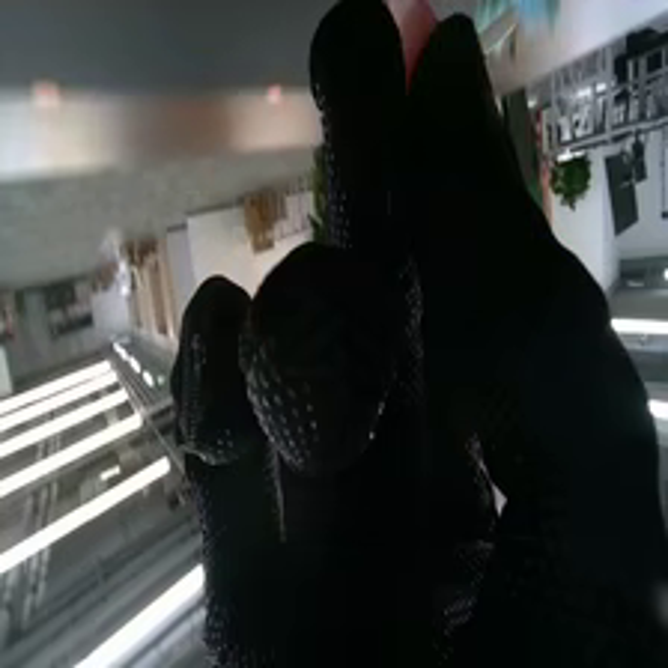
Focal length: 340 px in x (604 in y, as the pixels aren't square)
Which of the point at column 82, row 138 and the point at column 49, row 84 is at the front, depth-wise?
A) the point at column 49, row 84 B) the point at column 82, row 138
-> A)
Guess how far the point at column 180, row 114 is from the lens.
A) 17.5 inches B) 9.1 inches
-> B)
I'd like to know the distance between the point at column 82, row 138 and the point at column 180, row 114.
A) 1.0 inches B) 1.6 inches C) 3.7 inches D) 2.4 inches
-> D)
